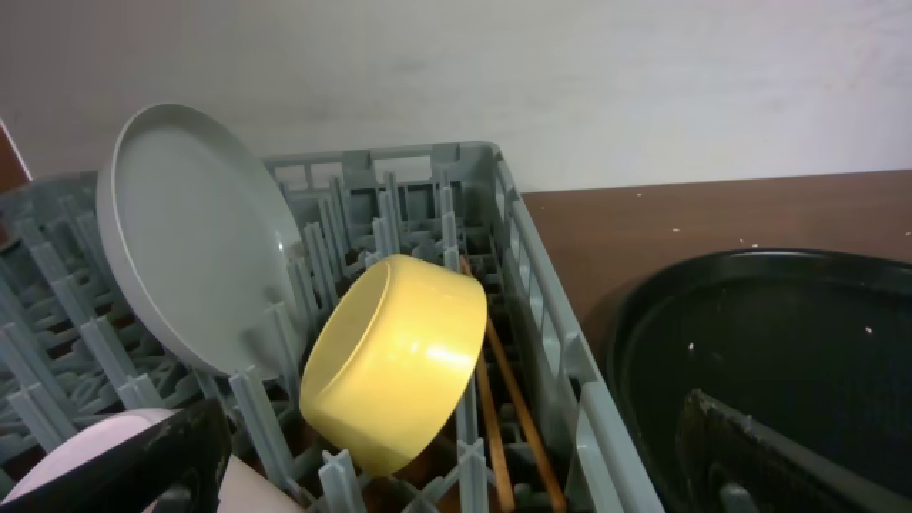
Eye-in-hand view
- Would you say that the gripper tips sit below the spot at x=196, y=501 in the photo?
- No.
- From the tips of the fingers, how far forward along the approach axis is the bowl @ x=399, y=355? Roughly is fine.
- Approx. 88 millimeters.
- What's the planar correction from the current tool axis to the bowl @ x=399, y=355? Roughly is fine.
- You'd move 24 millimeters left and 52 millimeters down.
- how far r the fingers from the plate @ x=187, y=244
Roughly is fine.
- roughly 257 millimeters
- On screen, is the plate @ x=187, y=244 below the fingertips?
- No.
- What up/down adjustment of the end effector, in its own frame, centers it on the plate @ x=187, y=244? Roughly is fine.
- Move 46 millimeters down.
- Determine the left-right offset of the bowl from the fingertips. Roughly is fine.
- I'd say 24 millimeters left.
